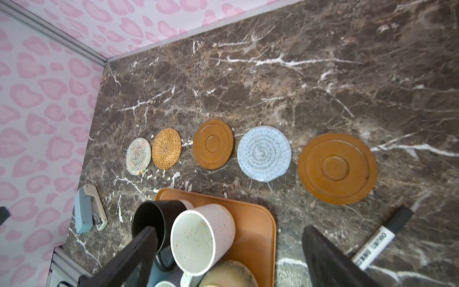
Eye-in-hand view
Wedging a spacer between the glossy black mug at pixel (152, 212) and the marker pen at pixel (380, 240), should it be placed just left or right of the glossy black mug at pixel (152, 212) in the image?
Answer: Right
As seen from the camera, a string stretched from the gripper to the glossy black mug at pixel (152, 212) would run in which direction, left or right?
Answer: Left
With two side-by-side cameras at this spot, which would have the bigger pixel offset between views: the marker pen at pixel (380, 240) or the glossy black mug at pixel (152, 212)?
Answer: The marker pen
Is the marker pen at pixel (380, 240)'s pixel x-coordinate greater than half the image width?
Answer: Yes
